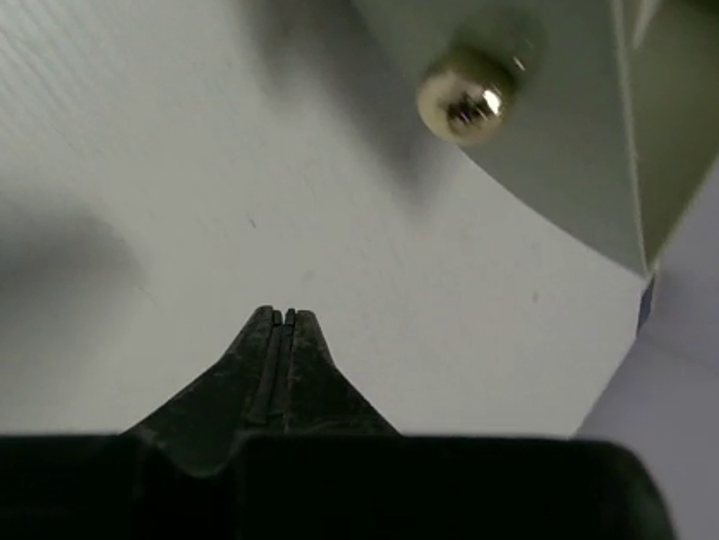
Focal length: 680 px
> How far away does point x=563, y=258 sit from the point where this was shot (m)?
Maybe 0.467 m.
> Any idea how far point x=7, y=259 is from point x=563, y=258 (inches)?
I'd say 15.2 in.
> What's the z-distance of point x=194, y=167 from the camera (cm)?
Point x=194, y=167 sits about 17.8 cm away.
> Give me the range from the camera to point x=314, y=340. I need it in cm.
The depth is 12.1 cm.
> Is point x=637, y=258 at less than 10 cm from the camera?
No.
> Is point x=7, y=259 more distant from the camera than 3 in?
Yes.
